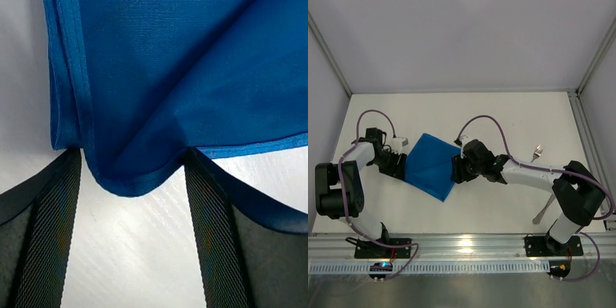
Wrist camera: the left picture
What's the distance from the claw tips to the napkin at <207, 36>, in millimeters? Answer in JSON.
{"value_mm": 60}
